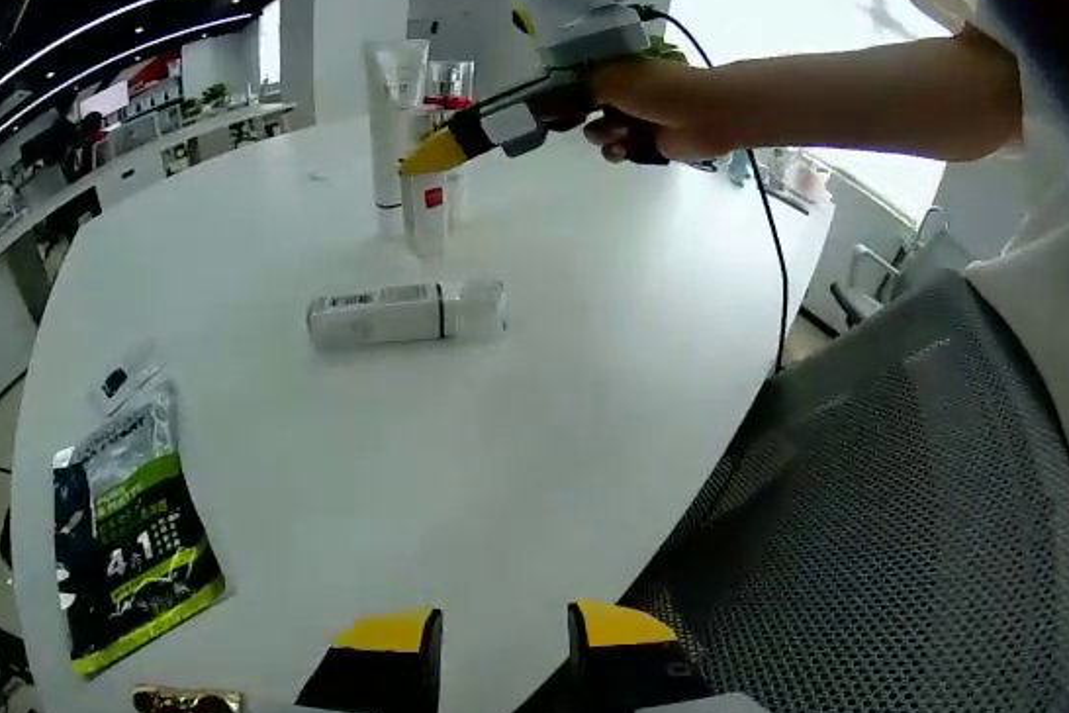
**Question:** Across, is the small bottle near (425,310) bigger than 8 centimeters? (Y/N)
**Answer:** N

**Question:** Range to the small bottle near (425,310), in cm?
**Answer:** ~23.3 centimeters

